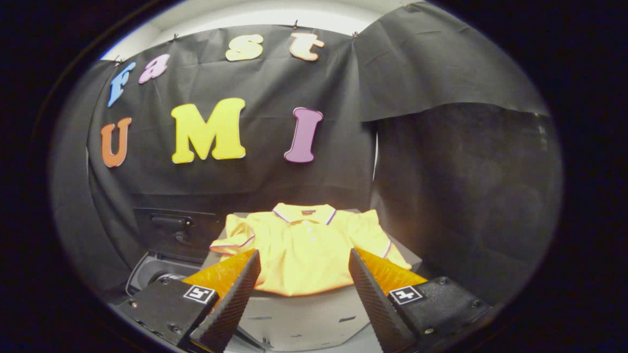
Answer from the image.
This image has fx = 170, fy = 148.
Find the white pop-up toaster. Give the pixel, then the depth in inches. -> Not in view.
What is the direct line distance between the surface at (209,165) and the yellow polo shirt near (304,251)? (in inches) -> 24.8in.
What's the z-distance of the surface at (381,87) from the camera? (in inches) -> 24.4in.
